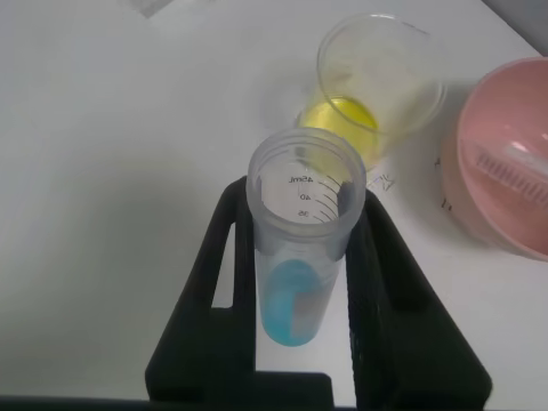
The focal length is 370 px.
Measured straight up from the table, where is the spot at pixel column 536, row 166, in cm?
2.1 centimeters
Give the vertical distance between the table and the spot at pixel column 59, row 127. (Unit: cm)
0.0 centimeters
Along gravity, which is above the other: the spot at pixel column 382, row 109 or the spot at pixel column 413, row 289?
the spot at pixel column 413, row 289
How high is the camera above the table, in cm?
30.0 centimeters
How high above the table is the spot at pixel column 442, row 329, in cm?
22.5 centimeters
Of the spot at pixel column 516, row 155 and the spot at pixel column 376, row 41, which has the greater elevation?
the spot at pixel column 376, row 41
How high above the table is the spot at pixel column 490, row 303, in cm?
0.0 centimeters
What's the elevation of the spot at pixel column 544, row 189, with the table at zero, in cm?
2.1 centimeters
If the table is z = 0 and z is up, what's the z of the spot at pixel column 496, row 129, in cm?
2.4 centimeters
